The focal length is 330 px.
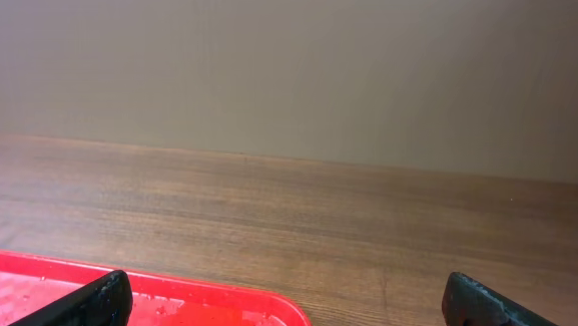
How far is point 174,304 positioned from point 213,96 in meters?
0.396

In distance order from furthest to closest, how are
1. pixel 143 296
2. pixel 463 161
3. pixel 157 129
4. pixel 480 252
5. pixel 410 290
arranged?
1. pixel 157 129
2. pixel 463 161
3. pixel 480 252
4. pixel 410 290
5. pixel 143 296

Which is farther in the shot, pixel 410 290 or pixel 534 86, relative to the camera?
pixel 534 86

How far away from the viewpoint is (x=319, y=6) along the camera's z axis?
0.521m

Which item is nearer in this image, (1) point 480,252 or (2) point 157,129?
(1) point 480,252

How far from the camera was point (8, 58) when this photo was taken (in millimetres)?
622

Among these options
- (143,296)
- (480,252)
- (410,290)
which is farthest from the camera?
(480,252)

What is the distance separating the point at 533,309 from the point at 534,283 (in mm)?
44

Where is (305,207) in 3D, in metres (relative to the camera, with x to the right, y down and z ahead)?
(0.024, 0.064, 0.474)

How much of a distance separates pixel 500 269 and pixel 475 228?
0.081 meters

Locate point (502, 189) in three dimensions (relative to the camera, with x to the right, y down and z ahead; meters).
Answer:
(0.365, 0.045, 0.553)

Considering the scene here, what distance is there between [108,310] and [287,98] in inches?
20.91

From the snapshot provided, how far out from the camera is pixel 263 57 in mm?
564

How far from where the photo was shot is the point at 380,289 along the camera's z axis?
337 mm

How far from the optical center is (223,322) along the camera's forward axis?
289mm

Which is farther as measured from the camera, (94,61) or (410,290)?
(94,61)

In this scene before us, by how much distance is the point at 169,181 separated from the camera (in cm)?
53.0

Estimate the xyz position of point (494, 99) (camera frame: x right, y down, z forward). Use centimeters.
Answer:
(34.6, -10.6, 54.6)

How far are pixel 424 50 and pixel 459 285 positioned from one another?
521 millimetres

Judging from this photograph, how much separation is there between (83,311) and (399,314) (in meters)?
0.303

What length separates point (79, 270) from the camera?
0.319m

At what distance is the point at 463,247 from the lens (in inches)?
15.94

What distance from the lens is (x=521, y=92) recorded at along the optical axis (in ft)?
1.759
